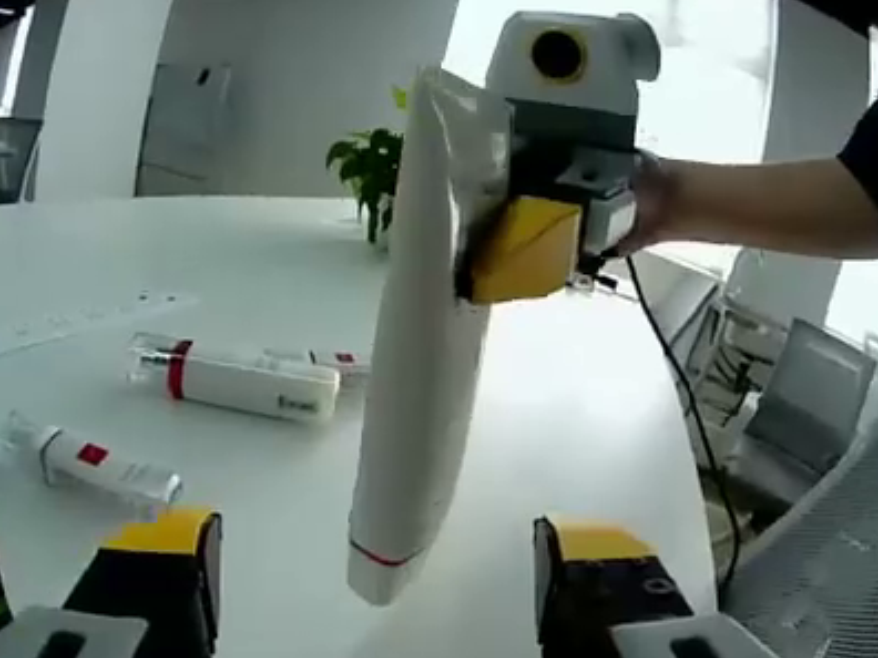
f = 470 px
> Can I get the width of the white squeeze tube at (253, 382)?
0.046 m
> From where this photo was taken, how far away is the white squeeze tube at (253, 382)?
0.331 m
